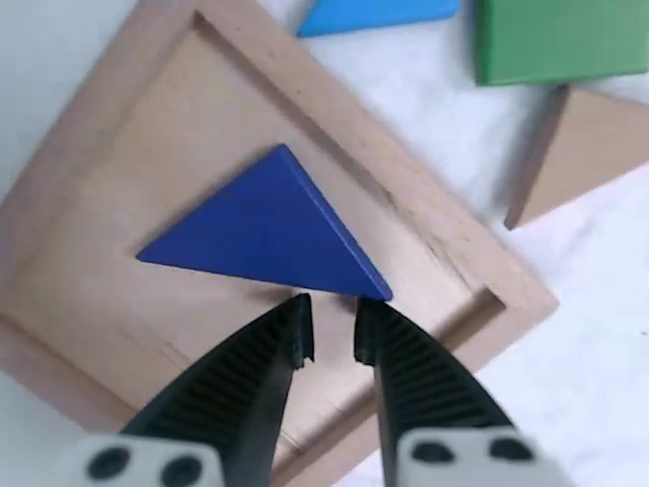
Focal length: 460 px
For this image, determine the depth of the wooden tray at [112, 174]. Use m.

0.123 meters

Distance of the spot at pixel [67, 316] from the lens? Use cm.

13.8 centimeters

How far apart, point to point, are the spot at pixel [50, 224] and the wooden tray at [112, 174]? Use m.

0.024 meters

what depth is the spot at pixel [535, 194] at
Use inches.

4.4 inches

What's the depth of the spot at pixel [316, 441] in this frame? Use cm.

14.8 centimeters

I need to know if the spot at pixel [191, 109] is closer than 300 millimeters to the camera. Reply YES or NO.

YES

